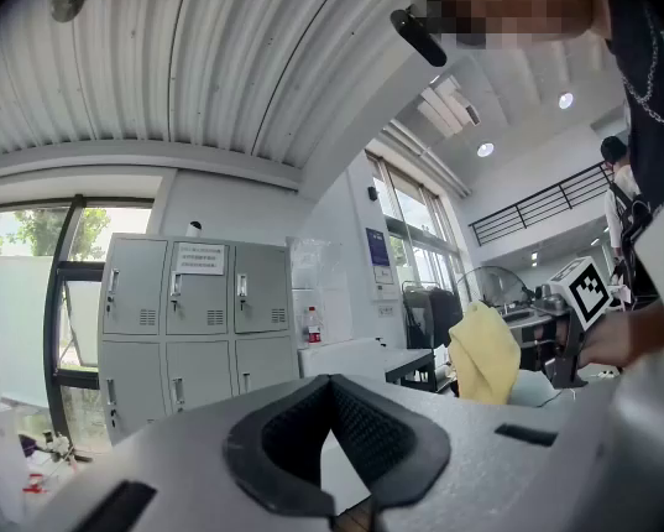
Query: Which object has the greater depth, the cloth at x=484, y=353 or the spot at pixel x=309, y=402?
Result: The cloth at x=484, y=353
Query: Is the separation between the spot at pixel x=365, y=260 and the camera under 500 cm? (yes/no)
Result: Yes
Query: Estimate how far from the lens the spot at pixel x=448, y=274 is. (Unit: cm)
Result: 393.0 cm
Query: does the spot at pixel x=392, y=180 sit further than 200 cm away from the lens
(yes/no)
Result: Yes
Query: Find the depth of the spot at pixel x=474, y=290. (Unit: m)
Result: 4.300 m
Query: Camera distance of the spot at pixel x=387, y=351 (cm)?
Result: 174.4 cm
